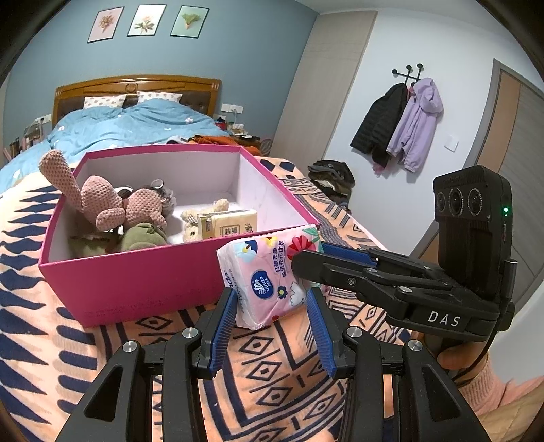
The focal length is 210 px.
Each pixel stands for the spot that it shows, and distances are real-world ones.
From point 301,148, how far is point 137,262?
2.141m

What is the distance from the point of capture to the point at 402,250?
1314mm

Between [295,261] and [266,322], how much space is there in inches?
1.58

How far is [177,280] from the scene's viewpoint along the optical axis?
0.575ft

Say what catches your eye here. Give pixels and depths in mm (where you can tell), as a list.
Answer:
- green plush [143, 236]: 195 mm
- small beige bear [190, 220]: 287 mm
- pink sleeve [493, 377]
- blue duvet [143, 122]: 1104 mm
- pink flowered tissue pack [269, 272]: 119 mm
- pink plush rabbit [112, 203]: 184 mm

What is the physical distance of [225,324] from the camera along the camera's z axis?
0.089 meters

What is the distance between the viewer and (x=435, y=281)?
0.106m

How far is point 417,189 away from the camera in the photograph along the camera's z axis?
3.766 ft

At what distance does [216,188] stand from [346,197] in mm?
1419

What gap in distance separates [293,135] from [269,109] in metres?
0.462

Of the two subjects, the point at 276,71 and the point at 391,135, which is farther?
the point at 276,71

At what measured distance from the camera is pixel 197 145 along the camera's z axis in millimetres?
316

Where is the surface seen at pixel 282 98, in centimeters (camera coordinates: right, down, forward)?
(10.5, -164.9, 203.5)

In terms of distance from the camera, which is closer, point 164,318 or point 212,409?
point 212,409

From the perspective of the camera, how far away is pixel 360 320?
27.5cm

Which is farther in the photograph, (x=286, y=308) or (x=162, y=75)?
(x=162, y=75)

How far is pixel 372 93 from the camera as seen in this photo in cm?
123.6

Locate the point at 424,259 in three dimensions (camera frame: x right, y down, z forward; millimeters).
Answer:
(1044, 133, 1172)
